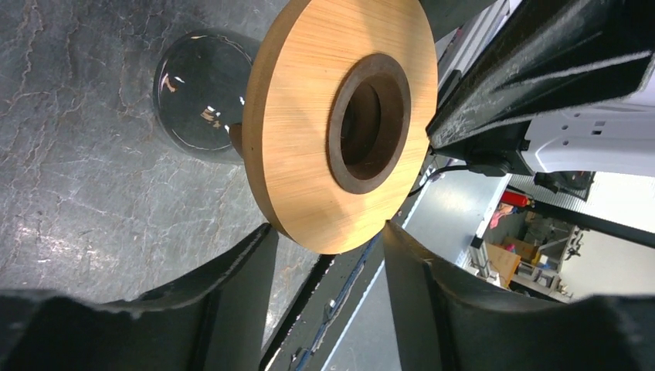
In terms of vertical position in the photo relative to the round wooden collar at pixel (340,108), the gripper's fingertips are further down.
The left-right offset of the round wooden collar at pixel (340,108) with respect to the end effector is 0.5 centimetres to the right.
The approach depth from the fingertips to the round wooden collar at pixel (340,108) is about 2.3 centimetres.
